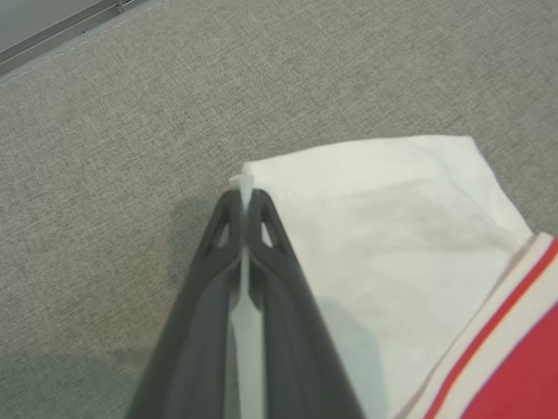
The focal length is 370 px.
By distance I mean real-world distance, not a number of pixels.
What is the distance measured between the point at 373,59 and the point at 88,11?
435mm

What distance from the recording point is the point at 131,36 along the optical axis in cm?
16.4

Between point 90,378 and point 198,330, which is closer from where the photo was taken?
point 198,330

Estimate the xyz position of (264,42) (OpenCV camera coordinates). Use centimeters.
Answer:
(-0.7, -7.9, 16.7)

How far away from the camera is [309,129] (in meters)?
0.16

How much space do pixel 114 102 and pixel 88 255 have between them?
0.225 ft

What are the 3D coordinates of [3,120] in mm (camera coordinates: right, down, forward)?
(-126, -40, 148)

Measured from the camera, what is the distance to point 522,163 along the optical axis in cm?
16.9

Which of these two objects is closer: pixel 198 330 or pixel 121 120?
pixel 198 330

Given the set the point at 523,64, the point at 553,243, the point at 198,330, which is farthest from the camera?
the point at 523,64

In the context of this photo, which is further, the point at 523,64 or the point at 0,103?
the point at 523,64

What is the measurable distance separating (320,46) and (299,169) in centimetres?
6.9

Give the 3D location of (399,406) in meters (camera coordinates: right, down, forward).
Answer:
(0.041, 0.067, 0.134)

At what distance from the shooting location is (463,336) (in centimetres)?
14.2

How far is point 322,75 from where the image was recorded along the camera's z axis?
0.17 metres

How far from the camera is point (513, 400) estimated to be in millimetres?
138

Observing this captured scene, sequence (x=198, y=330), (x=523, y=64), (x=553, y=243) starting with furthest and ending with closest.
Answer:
(x=523, y=64), (x=553, y=243), (x=198, y=330)

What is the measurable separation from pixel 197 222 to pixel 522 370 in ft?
0.42

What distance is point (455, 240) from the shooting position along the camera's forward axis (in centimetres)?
14.5

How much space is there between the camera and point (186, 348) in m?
0.06

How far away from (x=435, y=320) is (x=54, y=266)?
144 mm

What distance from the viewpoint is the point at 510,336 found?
14.1cm

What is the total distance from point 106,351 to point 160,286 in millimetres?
30
